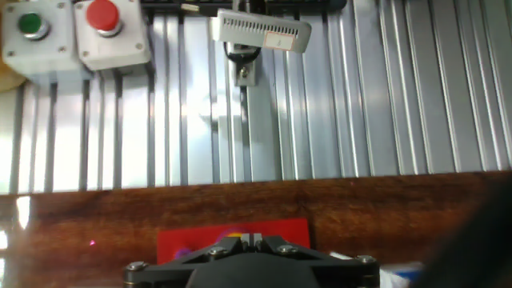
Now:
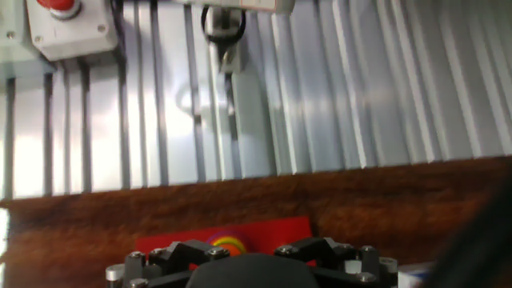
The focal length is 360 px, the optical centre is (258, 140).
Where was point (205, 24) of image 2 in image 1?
[226, 45]
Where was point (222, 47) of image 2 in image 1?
[239, 64]
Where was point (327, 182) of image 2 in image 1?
[325, 188]
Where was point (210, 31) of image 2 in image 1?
[230, 50]
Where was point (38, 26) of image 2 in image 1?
[84, 41]
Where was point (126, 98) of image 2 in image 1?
[153, 105]
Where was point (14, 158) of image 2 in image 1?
[54, 154]
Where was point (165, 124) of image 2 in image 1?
[186, 129]
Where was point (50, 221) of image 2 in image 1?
[86, 210]
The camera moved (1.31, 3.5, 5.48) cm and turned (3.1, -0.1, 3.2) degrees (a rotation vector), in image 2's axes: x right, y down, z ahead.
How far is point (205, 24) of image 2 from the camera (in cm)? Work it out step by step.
Same point in image 1: (226, 45)
Lens distortion: small
With the camera's turn undone = (226, 45) rotated by (-3.1, 0.1, -3.2) degrees = (222, 67)
Shift in y = 67 − 24 = 43 px
Pixels from centre = 67 − 140 = -73 px
Depth = (focal length × move down − pixels from centre × move ahead) ÷ shift = (360 × 3.5 − (-73) × 5.48) ÷ 43 = (1260 − (-400.04)) ÷ 43 = 1660.04 ÷ 43 = 38.6 cm
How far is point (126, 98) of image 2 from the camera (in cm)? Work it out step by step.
Same point in image 1: (153, 105)
Lens distortion: small
With the camera's turn undone = (153, 105) rotated by (-3.1, 0.1, -3.2) degrees = (153, 130)
Shift in y = 130 − 98 = 32 px
Pixels from centre = 130 − 140 = -10 px
Depth = (focal length × move down − pixels from centre × move ahead) ÷ shift = (360 × 3.5 − (-10) × 5.48) ÷ 32 = (1260 − (-54.8)) ÷ 32 = 1314.8 ÷ 32 = 41.1 cm
